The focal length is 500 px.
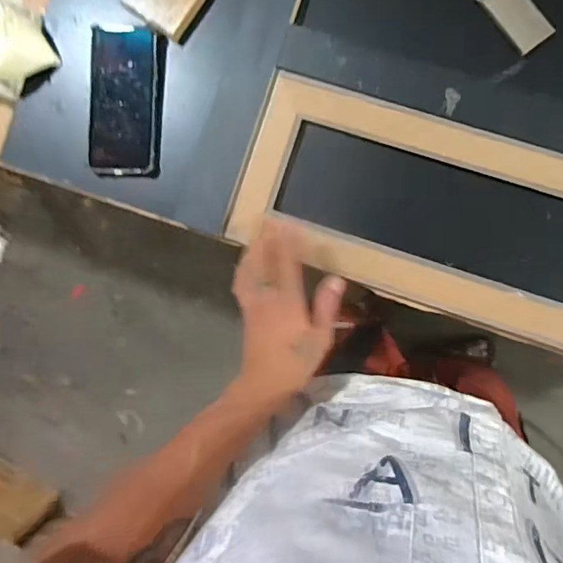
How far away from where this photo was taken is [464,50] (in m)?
0.487

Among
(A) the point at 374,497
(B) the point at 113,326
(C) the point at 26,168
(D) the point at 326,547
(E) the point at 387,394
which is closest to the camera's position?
(D) the point at 326,547

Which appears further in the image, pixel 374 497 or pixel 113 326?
pixel 113 326

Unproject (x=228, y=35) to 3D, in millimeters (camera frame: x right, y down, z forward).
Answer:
(-59, -276, 543)

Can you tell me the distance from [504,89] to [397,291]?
0.806 feet

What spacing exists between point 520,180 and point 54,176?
0.522 meters

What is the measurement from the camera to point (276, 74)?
529mm

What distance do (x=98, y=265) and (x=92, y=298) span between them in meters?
0.098

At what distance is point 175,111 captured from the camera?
0.558 metres

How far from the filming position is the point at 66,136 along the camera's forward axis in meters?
0.582

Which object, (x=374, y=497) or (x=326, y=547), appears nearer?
(x=326, y=547)

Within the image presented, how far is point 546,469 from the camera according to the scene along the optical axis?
448 millimetres

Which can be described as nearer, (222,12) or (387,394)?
(387,394)

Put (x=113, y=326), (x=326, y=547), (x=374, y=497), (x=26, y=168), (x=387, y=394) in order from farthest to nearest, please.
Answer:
1. (x=113, y=326)
2. (x=26, y=168)
3. (x=387, y=394)
4. (x=374, y=497)
5. (x=326, y=547)

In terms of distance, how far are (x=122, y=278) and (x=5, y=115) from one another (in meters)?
0.909

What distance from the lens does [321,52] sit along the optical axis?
0.522m

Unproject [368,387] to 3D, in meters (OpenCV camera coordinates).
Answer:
(0.087, 0.104, 0.496)

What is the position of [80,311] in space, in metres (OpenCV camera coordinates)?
(-0.564, 0.078, 1.484)

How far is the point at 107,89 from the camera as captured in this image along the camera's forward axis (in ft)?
1.839

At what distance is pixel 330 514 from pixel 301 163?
1.186ft

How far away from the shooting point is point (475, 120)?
50.0 centimetres

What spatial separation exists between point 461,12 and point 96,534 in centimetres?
57.2

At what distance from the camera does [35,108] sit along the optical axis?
59.1 centimetres
